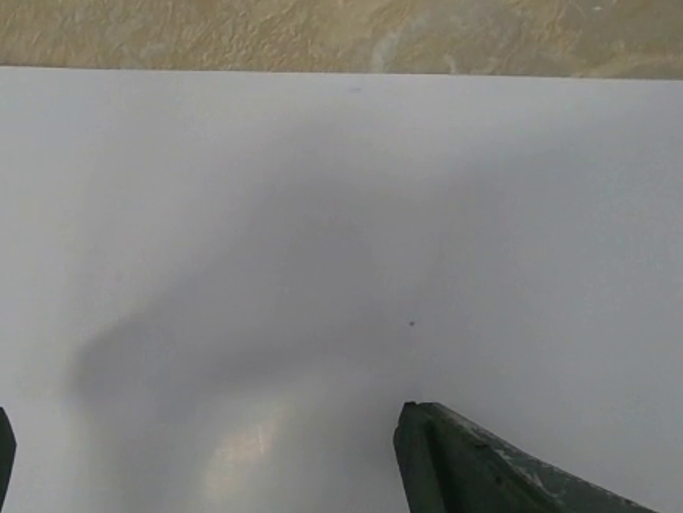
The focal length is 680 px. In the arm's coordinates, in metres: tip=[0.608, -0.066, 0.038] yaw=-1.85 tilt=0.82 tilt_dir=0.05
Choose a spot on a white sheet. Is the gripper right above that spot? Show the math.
White sheet: at (193, 262)
Spot straight below the gripper: (235, 403)
Gap right in the picture ~ -0.011 m
Gap up in the picture ~ 0.034 m
Picture right, in the arm's axes = (cos(yaw), sin(yaw)) = (cos(-1.85), sin(-1.85)) = (-0.276, -0.961)
Picture up, in the arm's axes = (-sin(yaw), cos(yaw)) = (0.961, -0.276)
Move = gap right * picture right + gap up * picture up = -0.011 * (-0.276, -0.961) + 0.034 * (0.961, -0.276) = (0.036, 0.001) m
Goal = tip + move = (0.608, -0.066) + (0.036, 0.001) = (0.644, -0.065) m
Distance to move = sqrt(0.036**2 + 0.001**2) = 0.036 m
Lined up (within 0.02 m)? 0.036 >= 0.02, so no
